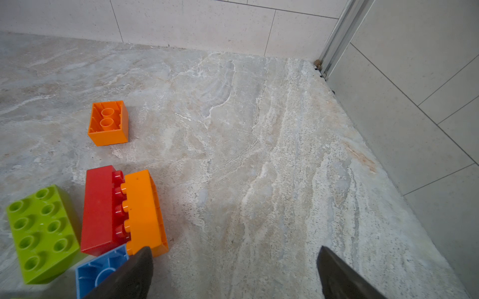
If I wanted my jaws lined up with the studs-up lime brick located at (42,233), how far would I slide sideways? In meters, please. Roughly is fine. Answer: Best guess: 0.14 m left.
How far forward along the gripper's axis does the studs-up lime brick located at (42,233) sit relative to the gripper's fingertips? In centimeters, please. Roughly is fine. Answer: 2 cm in the pointing direction.
